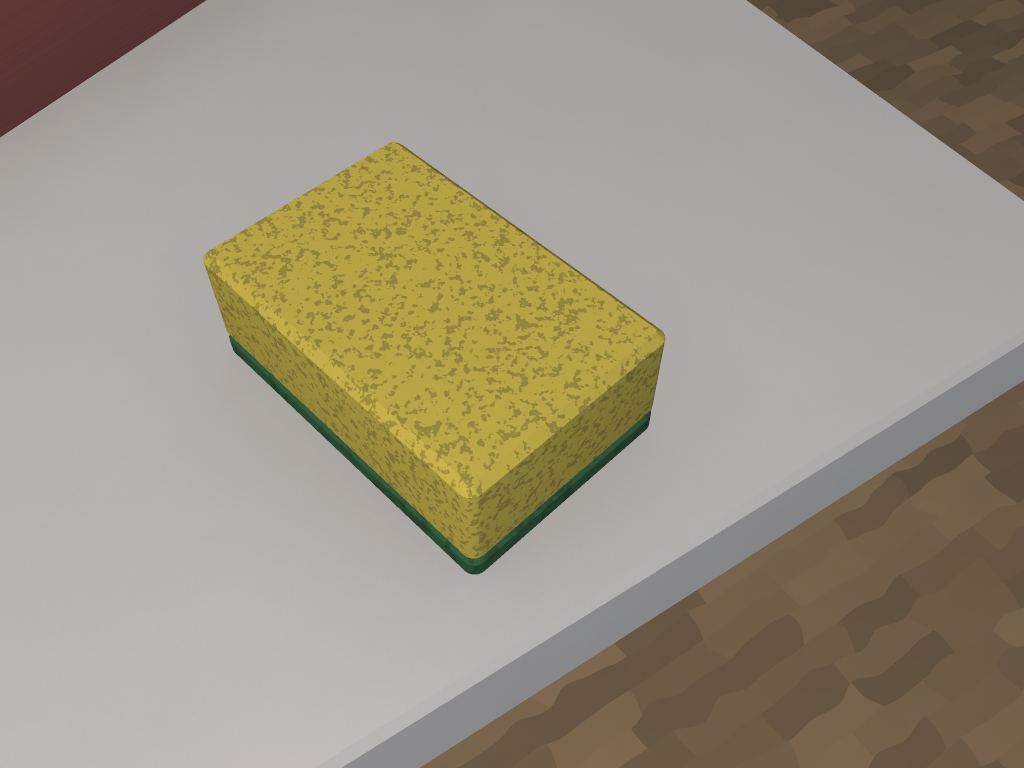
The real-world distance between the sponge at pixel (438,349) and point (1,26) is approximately seventeen centimetres.
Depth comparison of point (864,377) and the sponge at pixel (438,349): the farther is point (864,377).
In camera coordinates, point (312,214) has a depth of twenty-two centimetres.
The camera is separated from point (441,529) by twenty centimetres.
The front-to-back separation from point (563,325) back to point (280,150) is eight centimetres.
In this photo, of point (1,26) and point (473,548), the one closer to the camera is point (473,548).
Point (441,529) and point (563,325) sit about five centimetres from each other.
